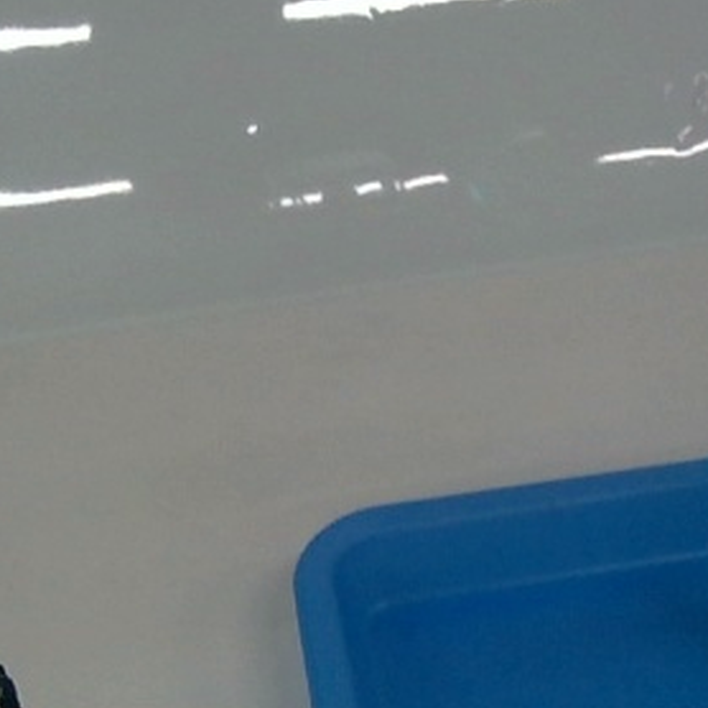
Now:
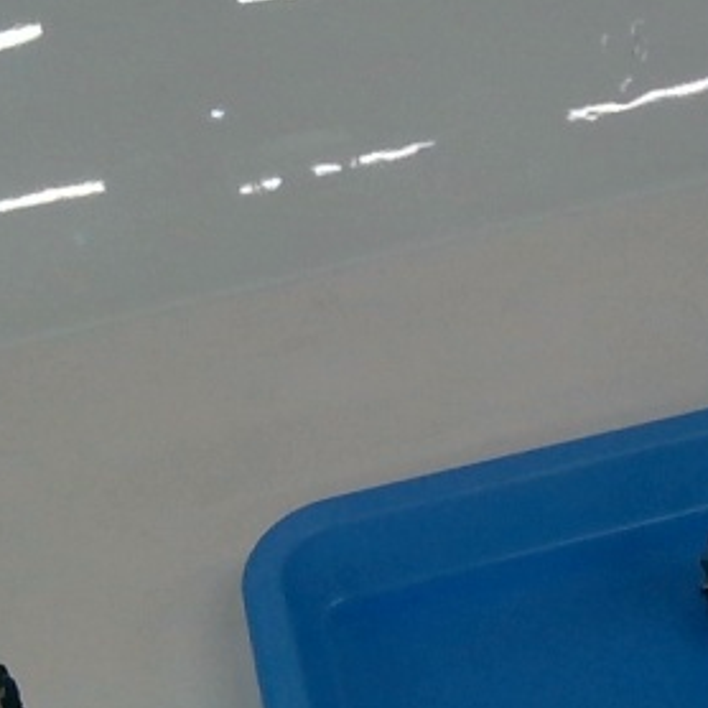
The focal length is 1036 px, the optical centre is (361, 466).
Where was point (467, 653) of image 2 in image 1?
[505, 666]
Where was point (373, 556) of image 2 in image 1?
[419, 565]
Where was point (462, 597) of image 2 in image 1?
[502, 612]
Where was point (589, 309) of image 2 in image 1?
[635, 346]
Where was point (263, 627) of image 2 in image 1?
[314, 623]
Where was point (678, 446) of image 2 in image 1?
out of view
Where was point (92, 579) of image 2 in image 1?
[141, 564]
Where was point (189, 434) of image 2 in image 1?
[240, 433]
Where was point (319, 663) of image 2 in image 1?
[362, 664]
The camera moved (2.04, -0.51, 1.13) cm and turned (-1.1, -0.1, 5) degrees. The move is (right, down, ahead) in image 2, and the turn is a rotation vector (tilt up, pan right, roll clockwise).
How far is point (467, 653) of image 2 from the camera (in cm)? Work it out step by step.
Same point in image 1: (505, 666)
Lens distortion: small
Without the rotation = (505, 666) rotated by (1.1, 0.1, -5) degrees = (522, 632)
Shift in x = 522 − 467 = 55 px
Pixels from centre = 522 − 361 = 161 px
Depth = (focal length × move right − pixels from centre × move ahead) ÷ shift = (1036 × 2.04 − 161 × 1.13) ÷ 55 = (2113.44 − 181.93) ÷ 55 = 1931.51 ÷ 55 = 35.1 cm
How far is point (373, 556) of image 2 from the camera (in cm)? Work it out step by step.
Same point in image 1: (419, 565)
Lens distortion: small
Without the rotation = (419, 565) rotated by (1.1, 0.1, -5) degrees = (428, 539)
Shift in x = 428 − 373 = 55 px
Pixels from centre = 428 − 361 = 67 px
Depth = (focal length × move right − pixels from centre × move ahead) ÷ shift = (1036 × 2.04 − 67 × 1.13) ÷ 55 = (2113.44 − 75.71) ÷ 55 = 2037.73 ÷ 55 = 37.0 cm
